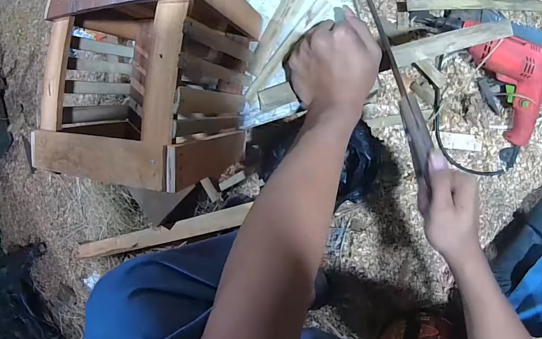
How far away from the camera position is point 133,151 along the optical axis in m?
0.270

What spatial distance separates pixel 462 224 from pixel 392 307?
357 millimetres

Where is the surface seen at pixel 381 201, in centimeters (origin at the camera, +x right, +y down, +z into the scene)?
(19.2, 5.6, 58.2)

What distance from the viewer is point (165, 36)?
251mm

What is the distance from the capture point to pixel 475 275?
30.3cm

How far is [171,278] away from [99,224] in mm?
601

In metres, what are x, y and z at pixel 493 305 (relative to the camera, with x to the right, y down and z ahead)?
(0.228, 0.152, 0.292)

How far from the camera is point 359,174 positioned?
1.633 ft

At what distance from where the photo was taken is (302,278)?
23.7 cm

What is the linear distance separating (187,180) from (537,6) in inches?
23.95

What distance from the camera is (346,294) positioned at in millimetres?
633

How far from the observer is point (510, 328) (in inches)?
10.92

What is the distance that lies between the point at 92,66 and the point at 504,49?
0.578 m

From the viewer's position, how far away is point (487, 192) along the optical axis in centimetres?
53.7

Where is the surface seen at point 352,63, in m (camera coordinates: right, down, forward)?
(0.082, -0.111, 0.342)

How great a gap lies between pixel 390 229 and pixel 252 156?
286 mm

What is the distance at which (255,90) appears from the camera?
1.393 feet
